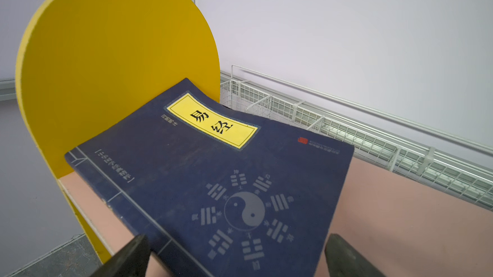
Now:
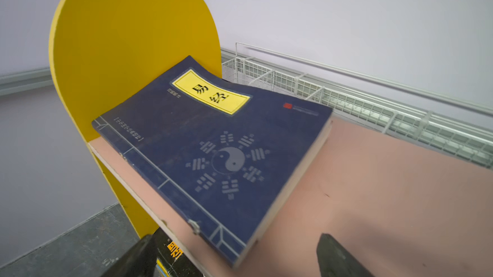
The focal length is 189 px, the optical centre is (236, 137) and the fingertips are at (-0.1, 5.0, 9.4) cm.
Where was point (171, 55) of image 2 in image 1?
[165, 76]
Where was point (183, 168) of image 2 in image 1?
[189, 223]
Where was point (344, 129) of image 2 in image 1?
[357, 168]
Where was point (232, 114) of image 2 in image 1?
[240, 148]
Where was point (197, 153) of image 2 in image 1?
[205, 201]
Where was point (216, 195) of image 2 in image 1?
[237, 264]
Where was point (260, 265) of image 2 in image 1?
out of view
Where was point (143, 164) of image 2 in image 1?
[135, 216]
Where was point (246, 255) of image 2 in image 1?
out of view
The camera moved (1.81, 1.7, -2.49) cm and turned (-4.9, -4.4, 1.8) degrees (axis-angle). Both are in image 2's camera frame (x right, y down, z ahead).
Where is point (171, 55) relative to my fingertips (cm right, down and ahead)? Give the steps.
Same point in image 1: (165, 76)
Lens distortion: small
With the camera's turn undone = (165, 76) rotated by (4.9, 4.4, -1.8) degrees = (177, 62)
Parallax in y = 62 - 55 = 7 px, too small to triangulate
Estimated depth: about 22.5 cm
Right of the camera: about -7.8 cm
Down from the camera: about -9.2 cm
From the fingertips = (right, down, depth) - fingertips = (-7.8, -9.2, 22.5) - (-0.1, 5.0, 9.4) = (-7.7, -14.2, 13.1) cm
Between the fingers? no
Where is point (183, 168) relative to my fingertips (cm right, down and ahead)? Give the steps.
Same point in image 1: (189, 223)
Lens distortion: small
With the camera's turn undone = (189, 223) rotated by (4.9, 4.4, -1.8) degrees = (208, 204)
Parallax in y = 204 - 168 = 36 px
Pixels from centre = 204 - 137 = 67 px
Depth = (focal length * move down - pixels from centre * move ahead) / parallax = (189 * 1.7 - 67 * (-2.49)) / 36 = (321.3 - (-166.83)) / 36 = 488.13 / 36 = 13.6 cm
Right of the camera = (x - centre x) * depth / focal length = (183 - 236) * 13.6 / 189 = -3.8 cm
Down from the camera = (y - centre y) * depth / focal length = (168 - 137) * 13.6 / 189 = 2.2 cm
From the fingertips = (right, down, depth) - fingertips = (-3.8, 2.2, 13.6) - (-0.1, 5.0, 9.4) = (-3.7, -2.8, 4.2) cm
Between the fingers? no
